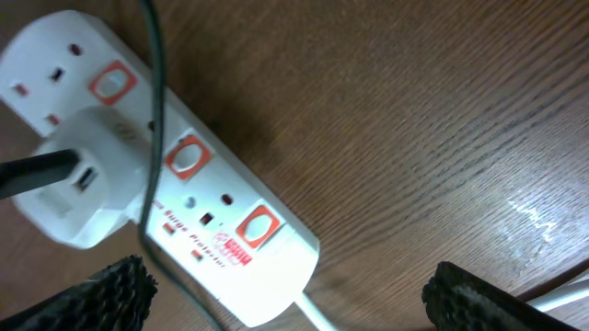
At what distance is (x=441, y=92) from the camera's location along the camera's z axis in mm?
164

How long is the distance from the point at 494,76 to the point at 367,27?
0.073 meters

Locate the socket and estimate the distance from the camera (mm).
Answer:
(212, 207), 166 mm

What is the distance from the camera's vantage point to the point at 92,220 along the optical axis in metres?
0.139

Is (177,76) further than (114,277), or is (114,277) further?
(177,76)

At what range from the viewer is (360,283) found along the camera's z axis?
196mm

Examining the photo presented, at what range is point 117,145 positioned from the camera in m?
0.131

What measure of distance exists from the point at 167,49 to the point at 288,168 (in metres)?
0.101

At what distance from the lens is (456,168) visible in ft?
0.566

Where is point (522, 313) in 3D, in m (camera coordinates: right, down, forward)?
(0.048, 0.031, 0.061)

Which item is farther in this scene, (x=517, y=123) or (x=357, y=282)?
(x=357, y=282)

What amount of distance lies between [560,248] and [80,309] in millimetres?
235

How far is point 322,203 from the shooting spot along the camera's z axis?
186mm

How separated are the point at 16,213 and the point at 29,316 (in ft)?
0.712

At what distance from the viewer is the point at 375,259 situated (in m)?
0.191

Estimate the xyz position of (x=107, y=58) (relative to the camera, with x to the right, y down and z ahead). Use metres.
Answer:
(-0.097, -0.056, 0.155)

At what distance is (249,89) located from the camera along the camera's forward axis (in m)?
0.175

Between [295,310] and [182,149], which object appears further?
[295,310]
